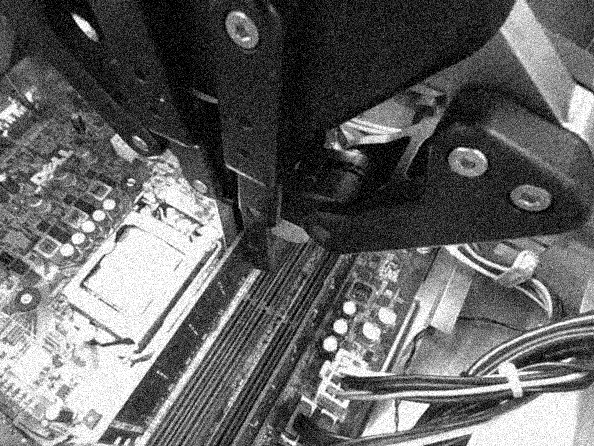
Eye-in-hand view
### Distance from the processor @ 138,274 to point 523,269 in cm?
16.8 cm

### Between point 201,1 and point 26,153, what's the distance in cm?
21.8 cm

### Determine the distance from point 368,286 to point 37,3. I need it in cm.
16.1 cm

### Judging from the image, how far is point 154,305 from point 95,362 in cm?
3.3 cm

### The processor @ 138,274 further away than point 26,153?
No

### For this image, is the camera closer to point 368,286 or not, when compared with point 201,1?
No

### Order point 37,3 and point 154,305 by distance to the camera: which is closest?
Point 37,3

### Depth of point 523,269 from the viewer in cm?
17.8 cm

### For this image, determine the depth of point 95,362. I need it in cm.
18.5 cm

